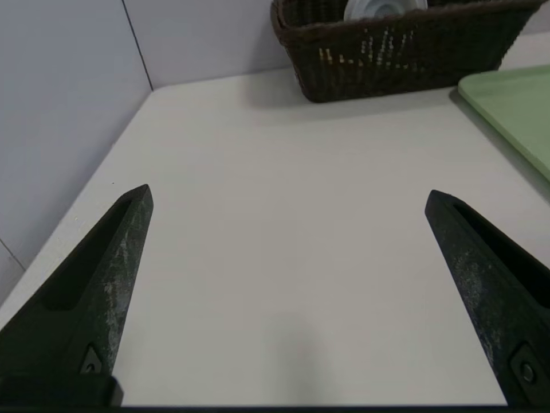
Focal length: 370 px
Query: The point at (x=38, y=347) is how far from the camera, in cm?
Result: ~6.4 cm
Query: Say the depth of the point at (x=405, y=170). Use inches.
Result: ~13.3 in
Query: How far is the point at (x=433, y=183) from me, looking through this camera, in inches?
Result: ~12.5 in
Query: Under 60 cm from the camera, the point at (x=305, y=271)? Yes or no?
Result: yes
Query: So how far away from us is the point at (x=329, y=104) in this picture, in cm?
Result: ~47.0 cm
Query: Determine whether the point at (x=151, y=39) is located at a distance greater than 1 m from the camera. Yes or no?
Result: no
